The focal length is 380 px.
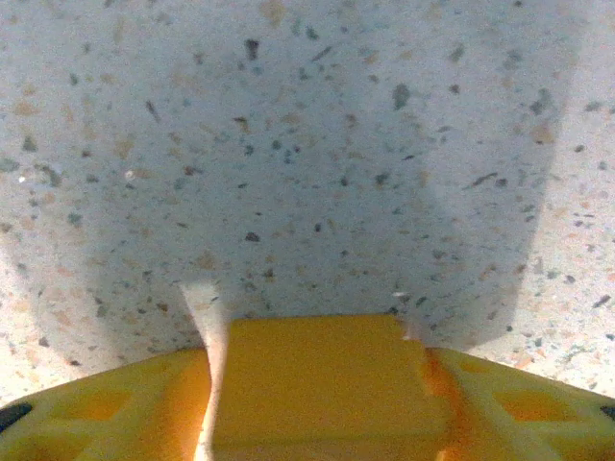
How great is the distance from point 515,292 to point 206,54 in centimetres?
8.4

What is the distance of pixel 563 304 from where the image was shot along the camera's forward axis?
9.1cm

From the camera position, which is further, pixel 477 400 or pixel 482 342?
pixel 482 342

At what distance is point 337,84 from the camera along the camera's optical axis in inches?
2.63

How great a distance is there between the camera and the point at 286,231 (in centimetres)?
7.8

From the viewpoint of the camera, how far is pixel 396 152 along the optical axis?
0.238ft

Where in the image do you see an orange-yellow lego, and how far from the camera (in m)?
(317, 385), 0.069 m

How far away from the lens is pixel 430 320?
0.295ft

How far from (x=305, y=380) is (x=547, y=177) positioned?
2.51 inches

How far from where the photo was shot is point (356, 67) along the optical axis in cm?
6.6

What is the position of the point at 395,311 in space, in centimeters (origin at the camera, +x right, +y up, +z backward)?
(2.1, -1.9, -8.8)

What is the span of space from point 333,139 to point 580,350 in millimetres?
87

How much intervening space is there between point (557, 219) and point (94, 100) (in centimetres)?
9.6

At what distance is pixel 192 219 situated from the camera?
0.076 m

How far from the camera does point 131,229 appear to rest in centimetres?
7.6

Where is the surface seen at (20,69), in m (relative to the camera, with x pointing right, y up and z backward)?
(-0.048, 0.027, -0.063)
